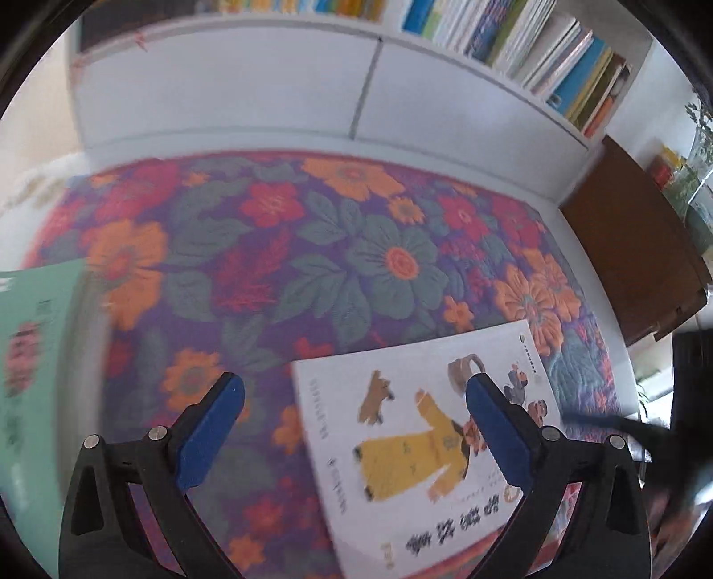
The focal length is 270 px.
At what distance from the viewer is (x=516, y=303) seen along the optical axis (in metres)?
0.25

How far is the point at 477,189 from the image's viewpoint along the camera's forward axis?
37.2 cm

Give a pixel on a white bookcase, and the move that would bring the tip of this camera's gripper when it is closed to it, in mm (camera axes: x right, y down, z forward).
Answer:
[267,89], offset (-118, -320, 152)

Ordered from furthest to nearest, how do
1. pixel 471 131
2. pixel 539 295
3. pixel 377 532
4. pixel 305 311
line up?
pixel 471 131
pixel 539 295
pixel 305 311
pixel 377 532

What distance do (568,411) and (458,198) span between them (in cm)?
29.1

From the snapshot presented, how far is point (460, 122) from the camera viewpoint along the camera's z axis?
351 mm

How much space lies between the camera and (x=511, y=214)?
0.35 m

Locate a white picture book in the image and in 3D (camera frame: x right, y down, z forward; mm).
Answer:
(413, 449), at (40, 101, 158)

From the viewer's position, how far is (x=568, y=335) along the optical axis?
0.26m

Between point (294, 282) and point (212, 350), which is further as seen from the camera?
point (294, 282)

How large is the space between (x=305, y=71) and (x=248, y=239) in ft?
0.85

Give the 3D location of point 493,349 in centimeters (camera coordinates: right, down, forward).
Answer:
(12.2, 4.6, 21.5)

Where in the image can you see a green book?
[35, 357]

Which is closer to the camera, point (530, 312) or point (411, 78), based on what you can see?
point (530, 312)

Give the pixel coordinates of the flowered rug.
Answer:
(313, 249)

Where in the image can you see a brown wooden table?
(633, 240)

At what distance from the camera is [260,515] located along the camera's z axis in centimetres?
11.5

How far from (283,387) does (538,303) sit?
282mm

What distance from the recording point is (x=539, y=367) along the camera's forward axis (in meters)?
0.22

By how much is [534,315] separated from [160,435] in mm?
321

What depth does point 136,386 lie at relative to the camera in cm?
13.0

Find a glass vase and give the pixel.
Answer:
[700, 178]

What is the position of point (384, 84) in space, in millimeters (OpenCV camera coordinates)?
(43, -298, 298)
